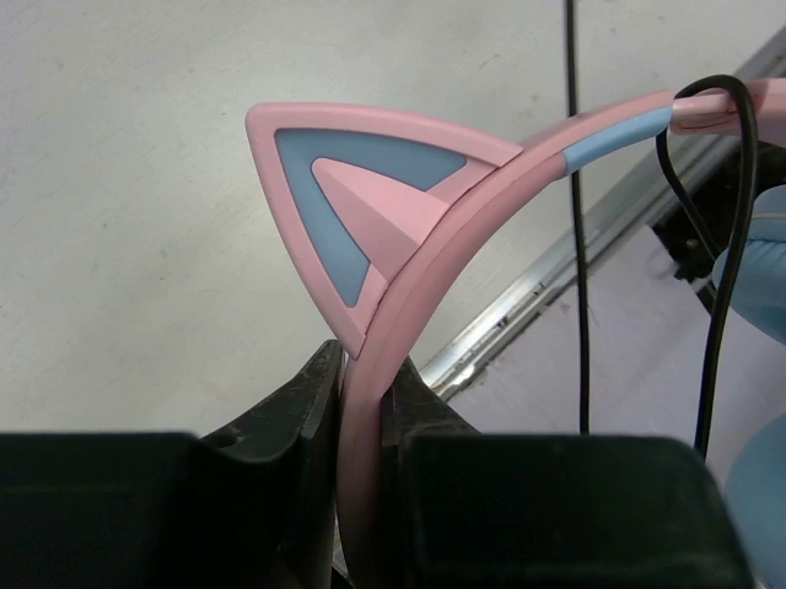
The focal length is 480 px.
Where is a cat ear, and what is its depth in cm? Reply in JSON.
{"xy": [361, 180], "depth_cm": 9.7}
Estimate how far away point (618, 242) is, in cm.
43.8
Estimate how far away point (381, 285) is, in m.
0.101
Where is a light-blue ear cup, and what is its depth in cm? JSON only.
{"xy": [757, 477], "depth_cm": 14.7}
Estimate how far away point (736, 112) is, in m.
0.102
